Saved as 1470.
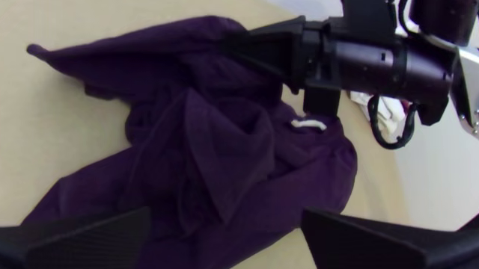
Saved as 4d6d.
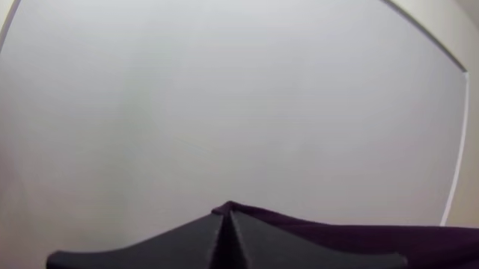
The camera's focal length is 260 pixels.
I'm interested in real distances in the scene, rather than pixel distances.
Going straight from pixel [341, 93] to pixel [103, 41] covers 0.65 meters.
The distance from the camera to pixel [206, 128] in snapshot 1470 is 0.18 meters.
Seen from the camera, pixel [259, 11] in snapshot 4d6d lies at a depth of 0.63 meters.
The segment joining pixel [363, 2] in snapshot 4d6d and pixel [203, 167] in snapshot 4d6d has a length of 0.72 meters.
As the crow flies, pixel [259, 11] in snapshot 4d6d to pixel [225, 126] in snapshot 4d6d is 0.32 meters.
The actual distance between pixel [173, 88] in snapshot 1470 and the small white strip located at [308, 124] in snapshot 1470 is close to 0.25 meters.
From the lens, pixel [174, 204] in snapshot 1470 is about 0.21 meters away.
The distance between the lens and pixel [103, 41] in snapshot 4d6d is 0.55 meters.
